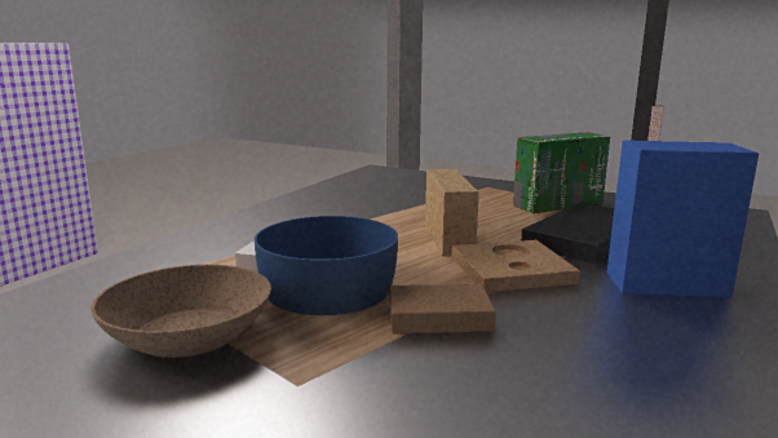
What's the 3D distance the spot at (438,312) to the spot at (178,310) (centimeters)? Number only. 21
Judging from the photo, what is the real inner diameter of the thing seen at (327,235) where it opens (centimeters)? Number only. 12
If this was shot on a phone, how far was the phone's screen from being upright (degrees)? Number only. 16
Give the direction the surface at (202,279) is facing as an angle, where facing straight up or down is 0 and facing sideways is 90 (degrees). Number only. 57
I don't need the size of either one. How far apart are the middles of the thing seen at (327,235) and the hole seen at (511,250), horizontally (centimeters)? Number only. 19
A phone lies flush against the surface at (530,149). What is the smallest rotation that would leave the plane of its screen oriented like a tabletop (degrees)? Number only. 90
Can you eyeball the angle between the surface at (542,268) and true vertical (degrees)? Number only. 88
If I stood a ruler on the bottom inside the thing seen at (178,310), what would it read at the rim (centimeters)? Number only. 3
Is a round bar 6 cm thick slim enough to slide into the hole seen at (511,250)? No.
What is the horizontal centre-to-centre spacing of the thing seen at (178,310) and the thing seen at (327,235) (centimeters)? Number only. 13
